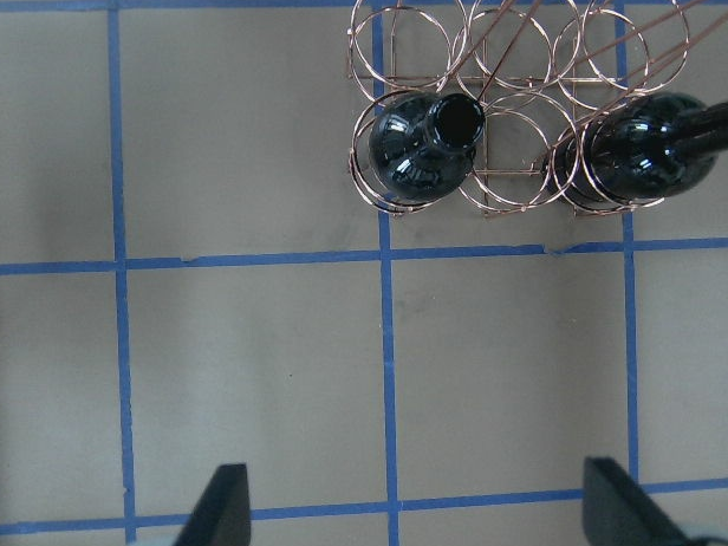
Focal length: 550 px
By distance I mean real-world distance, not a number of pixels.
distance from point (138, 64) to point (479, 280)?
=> 14.8 inches.
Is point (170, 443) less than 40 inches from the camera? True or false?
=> True.
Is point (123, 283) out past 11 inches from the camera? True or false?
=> True.
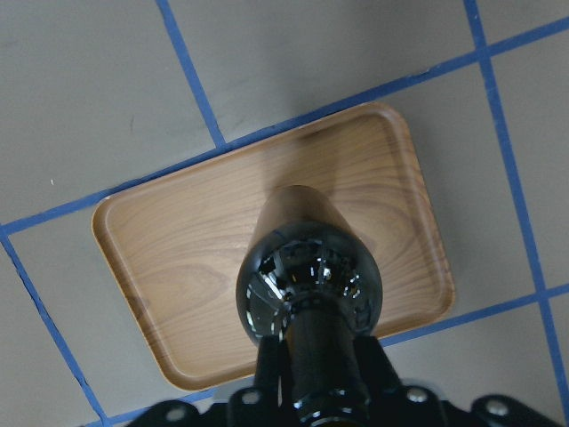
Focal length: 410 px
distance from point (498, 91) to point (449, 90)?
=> 1.7 inches.
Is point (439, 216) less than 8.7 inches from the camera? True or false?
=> False.
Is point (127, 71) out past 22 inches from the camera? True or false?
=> False.
